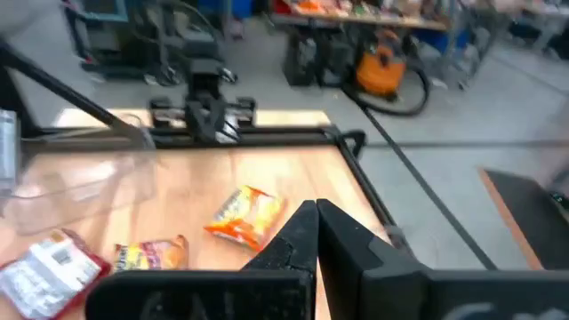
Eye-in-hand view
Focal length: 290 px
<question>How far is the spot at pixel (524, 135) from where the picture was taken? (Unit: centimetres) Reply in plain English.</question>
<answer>The spot at pixel (524, 135) lies at roughly 283.4 centimetres from the camera.</answer>
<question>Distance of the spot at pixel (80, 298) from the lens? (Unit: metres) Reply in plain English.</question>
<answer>The estimated depth of the spot at pixel (80, 298) from the camera is 0.399 metres.</answer>
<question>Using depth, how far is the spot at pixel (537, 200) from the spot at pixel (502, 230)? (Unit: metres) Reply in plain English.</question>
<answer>The actual distance between the spot at pixel (537, 200) and the spot at pixel (502, 230) is close to 0.542 metres.</answer>
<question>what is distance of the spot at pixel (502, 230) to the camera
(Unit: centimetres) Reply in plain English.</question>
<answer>The distance between the lens and the spot at pixel (502, 230) is 179.8 centimetres.</answer>
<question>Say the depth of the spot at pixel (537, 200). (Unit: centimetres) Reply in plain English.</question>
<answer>The camera is separated from the spot at pixel (537, 200) by 205.8 centimetres.</answer>
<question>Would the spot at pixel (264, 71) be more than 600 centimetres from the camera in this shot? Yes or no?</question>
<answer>no</answer>
